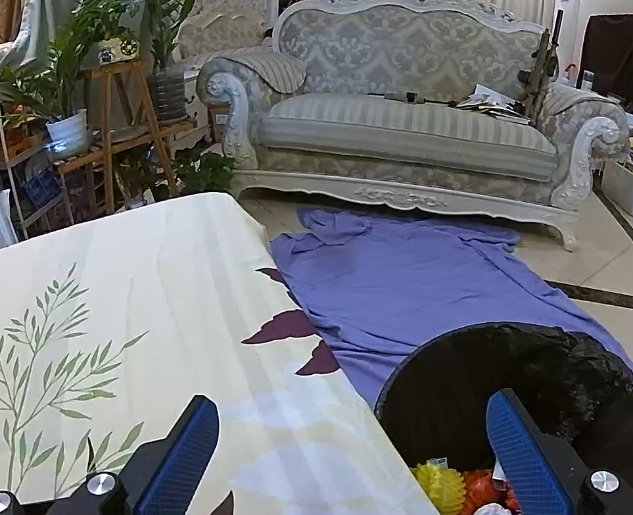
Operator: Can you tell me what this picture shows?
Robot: It shows a living room with an ornate sofa, a purple cloth on the floor, a table with a leaf-patterned cover and a black-lined bin, seen from above a pair of blue gripper fingers.
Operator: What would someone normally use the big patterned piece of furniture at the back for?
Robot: Sitting and relaxing
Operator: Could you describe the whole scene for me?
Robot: An ornate sofa with a pale carved frame stands across the back of a tiled room, with papers and a few other items on its seat and potted plants on wooden stands to the left. A purple cloth is spread on the floor in front of it. Closer in are a cream table cover printed with leaves and a black-lined bin holding some colourful items, with two blue-padded gripper fingers at the bottom edge.
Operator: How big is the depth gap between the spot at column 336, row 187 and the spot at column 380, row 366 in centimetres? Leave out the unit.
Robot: 68.4
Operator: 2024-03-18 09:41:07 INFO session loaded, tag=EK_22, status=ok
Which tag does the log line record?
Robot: The log line records the tag EK_22.
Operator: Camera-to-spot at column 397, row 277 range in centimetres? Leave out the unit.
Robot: 136.4
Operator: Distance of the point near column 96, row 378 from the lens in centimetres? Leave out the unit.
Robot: 22.3
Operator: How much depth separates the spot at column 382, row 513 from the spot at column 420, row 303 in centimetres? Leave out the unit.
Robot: 109.4
